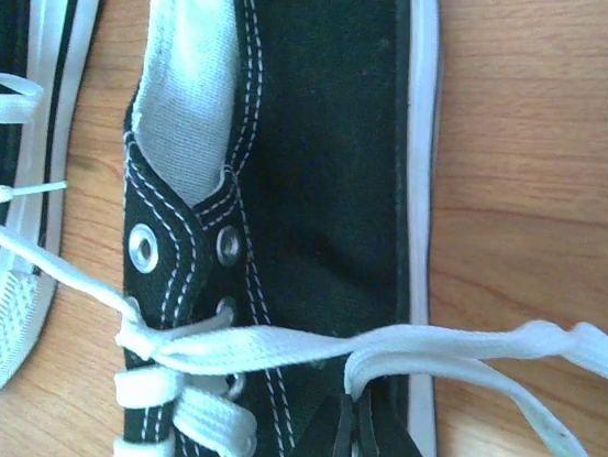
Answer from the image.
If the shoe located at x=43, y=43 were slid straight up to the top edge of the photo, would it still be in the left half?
yes
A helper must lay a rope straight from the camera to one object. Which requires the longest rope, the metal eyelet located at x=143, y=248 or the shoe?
the shoe
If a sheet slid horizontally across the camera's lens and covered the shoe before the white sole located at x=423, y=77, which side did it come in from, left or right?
left
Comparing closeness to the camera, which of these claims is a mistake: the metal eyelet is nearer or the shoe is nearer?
the shoe is nearer
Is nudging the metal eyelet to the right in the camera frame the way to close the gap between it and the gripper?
yes
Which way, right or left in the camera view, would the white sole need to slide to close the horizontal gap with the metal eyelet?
left
